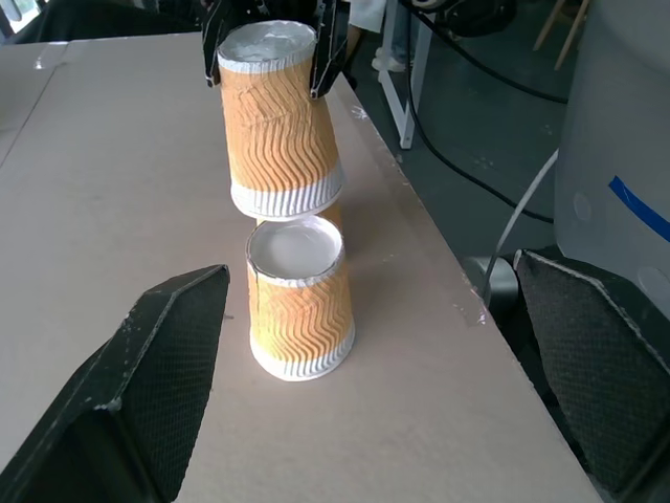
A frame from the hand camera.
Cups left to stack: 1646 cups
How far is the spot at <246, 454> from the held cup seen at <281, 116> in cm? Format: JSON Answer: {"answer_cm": 17.7}
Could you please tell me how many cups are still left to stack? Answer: There are 1646 cups left to stack.
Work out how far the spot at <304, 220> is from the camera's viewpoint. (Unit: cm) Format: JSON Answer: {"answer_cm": 23.8}
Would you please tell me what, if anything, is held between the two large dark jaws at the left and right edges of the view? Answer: Those jaws are open and are not holding anything.
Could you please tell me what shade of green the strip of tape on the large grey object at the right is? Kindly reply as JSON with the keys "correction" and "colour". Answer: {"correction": "The strip is not green.", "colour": "blue"}
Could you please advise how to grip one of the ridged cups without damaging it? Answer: Gently by the sides, without squeezing hard.
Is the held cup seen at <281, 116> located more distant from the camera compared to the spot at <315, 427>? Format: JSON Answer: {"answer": false}
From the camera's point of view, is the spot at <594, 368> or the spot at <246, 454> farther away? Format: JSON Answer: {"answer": "spot at <246, 454>"}
